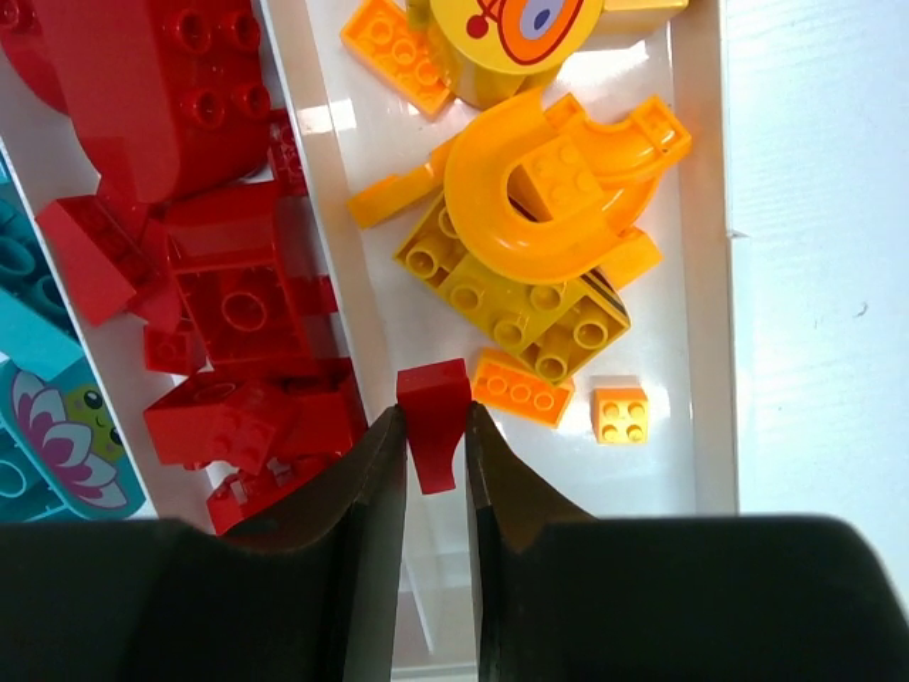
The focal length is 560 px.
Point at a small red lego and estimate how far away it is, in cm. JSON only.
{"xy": [433, 391], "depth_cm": 13.8}
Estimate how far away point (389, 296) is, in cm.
18.3
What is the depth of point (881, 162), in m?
0.163
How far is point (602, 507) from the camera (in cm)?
20.5
